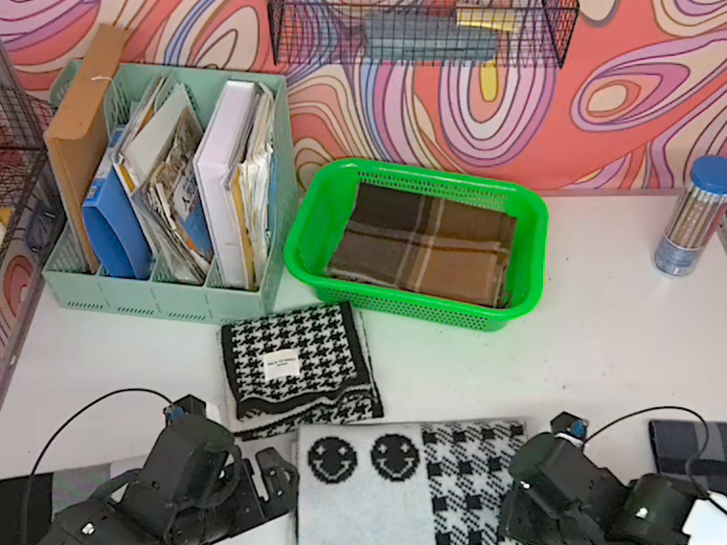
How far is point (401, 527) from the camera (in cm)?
82.3
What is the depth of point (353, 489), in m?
0.85
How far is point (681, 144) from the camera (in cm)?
119.7
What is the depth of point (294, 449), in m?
0.89
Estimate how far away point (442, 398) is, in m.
0.98
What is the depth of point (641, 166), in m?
1.24
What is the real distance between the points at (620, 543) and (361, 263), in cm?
55.9
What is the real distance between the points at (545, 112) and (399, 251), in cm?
33.6
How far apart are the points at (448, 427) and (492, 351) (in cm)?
16.6
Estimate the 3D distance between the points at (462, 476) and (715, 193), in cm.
52.7
